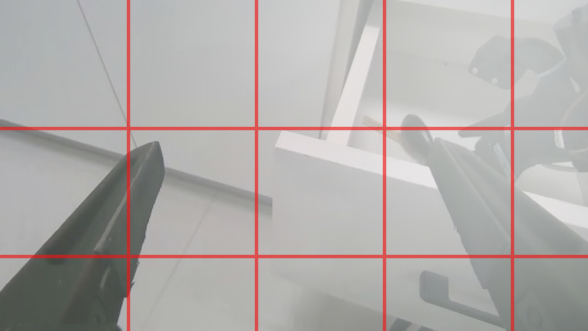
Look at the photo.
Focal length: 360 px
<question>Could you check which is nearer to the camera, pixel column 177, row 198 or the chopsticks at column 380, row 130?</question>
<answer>the chopsticks at column 380, row 130</answer>
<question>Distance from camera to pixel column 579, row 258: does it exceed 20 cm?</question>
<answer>no</answer>
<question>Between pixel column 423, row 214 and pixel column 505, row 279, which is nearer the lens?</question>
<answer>pixel column 505, row 279</answer>
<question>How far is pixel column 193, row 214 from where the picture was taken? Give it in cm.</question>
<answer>76.9 cm</answer>
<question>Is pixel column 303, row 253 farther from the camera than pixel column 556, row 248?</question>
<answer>yes</answer>
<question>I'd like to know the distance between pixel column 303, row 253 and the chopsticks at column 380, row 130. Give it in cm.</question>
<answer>23.4 cm</answer>
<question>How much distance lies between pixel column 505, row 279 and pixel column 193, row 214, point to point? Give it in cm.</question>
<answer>73.5 cm</answer>
